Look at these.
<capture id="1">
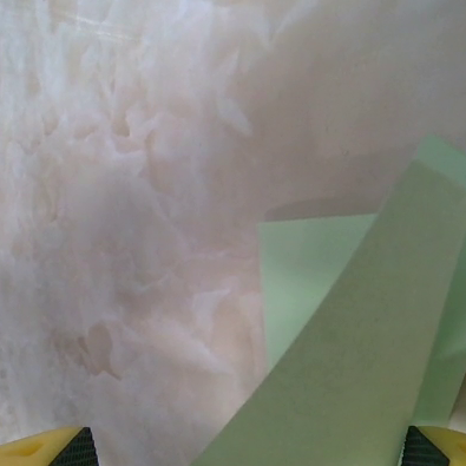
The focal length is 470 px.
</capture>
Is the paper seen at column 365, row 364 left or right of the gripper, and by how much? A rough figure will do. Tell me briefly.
Estimate: 2 cm to the right.
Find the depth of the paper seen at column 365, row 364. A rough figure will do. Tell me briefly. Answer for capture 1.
About 9 cm from the camera.
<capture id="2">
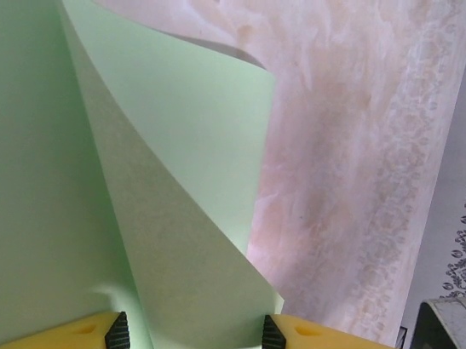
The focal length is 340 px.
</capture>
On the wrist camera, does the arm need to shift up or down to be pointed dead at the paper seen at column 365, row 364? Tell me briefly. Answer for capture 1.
Up in the wrist-cam view.
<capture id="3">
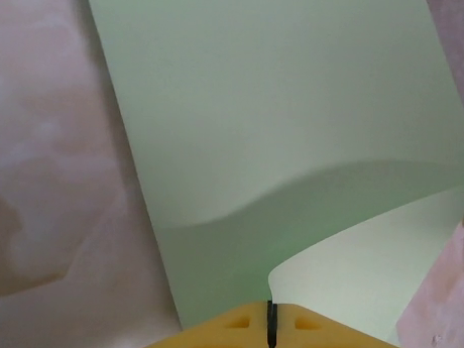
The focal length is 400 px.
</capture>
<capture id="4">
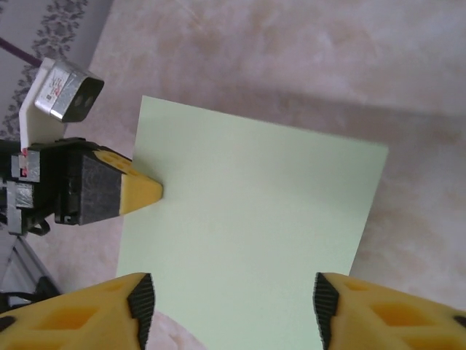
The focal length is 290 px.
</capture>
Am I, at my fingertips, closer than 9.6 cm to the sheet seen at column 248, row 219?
No
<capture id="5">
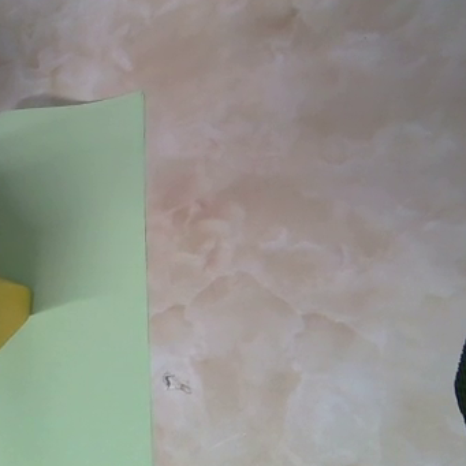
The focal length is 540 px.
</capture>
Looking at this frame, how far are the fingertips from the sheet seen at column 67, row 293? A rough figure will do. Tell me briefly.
Looks like 18 cm.
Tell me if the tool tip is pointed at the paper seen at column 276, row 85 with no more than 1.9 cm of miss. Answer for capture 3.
No
